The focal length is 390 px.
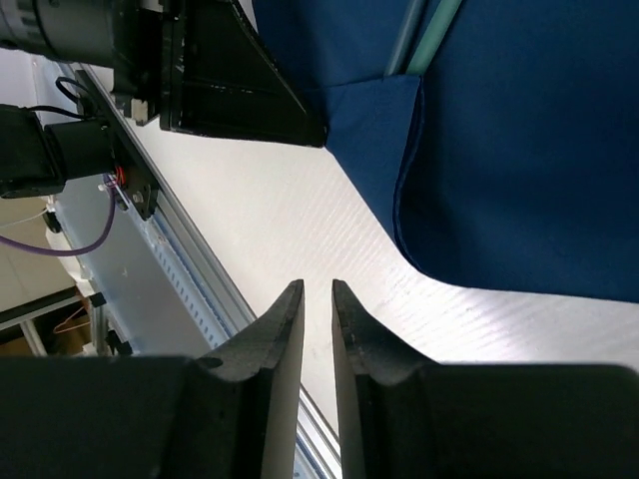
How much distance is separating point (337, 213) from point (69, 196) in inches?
27.97

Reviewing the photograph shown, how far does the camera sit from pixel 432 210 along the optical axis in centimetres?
19.5

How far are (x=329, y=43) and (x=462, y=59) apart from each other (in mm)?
76

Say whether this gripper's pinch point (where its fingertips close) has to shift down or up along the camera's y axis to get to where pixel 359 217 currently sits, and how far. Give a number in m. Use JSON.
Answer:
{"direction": "up", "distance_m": 0.034}

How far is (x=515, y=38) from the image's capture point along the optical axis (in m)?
0.145

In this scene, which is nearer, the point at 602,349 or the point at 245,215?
the point at 602,349

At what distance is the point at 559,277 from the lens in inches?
6.41

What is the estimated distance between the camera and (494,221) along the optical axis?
0.174 m

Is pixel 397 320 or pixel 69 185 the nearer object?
pixel 397 320

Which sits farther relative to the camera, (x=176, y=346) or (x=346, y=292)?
(x=176, y=346)

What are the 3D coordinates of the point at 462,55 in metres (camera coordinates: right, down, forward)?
(0.059, -0.079, 0.161)

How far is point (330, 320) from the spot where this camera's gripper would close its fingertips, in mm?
141

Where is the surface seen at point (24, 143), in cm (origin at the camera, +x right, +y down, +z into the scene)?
(-29.0, -9.9, 37.7)

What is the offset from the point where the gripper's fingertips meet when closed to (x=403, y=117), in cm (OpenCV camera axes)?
(4.0, -7.7, 3.2)

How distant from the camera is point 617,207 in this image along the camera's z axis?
14.1 cm

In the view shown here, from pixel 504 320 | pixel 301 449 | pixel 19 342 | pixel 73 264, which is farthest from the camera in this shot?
pixel 19 342

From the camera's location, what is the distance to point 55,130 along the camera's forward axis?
0.409 metres

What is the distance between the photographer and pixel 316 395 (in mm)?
334

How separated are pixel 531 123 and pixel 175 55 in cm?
15.6

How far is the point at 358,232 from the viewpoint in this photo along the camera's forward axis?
23.7 cm

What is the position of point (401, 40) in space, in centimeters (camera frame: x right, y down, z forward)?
(3.6, -9.2, 17.3)

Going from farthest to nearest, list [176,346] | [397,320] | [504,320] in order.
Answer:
[176,346] → [397,320] → [504,320]

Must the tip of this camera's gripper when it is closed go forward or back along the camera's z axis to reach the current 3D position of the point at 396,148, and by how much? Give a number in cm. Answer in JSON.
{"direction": "forward", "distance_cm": 4.1}

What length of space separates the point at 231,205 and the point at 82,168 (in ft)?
0.719

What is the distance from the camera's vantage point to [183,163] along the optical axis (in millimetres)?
369

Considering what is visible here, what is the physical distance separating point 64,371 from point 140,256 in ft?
1.829
